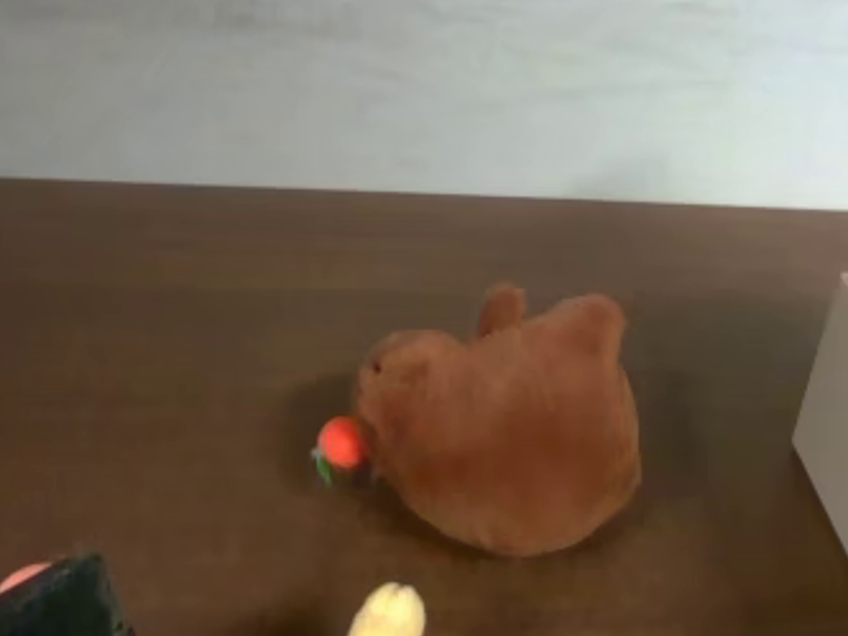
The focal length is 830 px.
Q: Find the depth of the brown plush toy at (501, 430). [inches] Use a full sentence.
A: The brown plush toy at (501, 430) lies at roughly 11.7 inches from the camera.
Q: teleop check: sideways distance from claw to the brown plush toy at (501, 430)? [inches] Use a full sentence.
A: The left-right offset of the brown plush toy at (501, 430) with respect to the end effector is 0.3 inches to the left.
